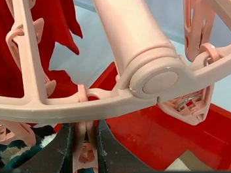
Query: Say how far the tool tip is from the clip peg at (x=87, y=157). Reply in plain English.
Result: 19 millimetres from the fingertips.
